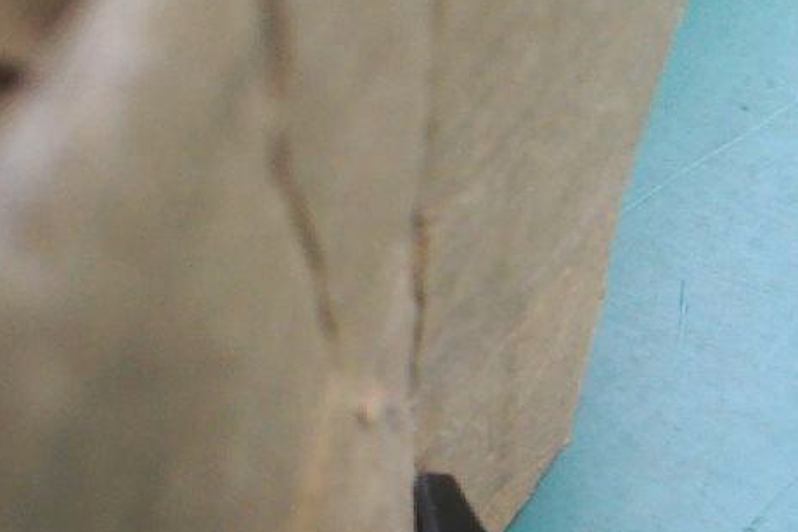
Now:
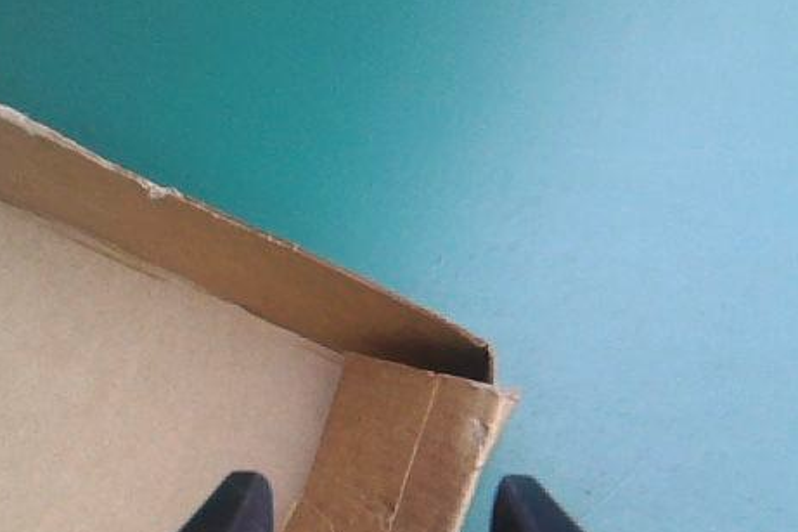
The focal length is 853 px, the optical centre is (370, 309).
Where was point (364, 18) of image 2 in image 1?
out of view
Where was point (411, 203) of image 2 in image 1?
out of view
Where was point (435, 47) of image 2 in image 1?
out of view
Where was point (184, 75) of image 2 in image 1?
out of view
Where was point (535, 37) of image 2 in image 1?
out of view
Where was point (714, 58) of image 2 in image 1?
out of view
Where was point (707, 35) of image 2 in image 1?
out of view
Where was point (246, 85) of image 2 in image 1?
out of view
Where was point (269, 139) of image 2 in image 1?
out of view
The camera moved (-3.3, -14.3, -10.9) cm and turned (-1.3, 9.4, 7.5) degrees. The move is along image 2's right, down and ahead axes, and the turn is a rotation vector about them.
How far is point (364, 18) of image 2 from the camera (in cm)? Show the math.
Match in image 1: out of view, so can't triangulate
Depth by eye ≈ 37.3 cm
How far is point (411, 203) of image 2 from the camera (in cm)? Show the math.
Match in image 1: out of view, so can't triangulate
Depth by eye ≈ 35.5 cm
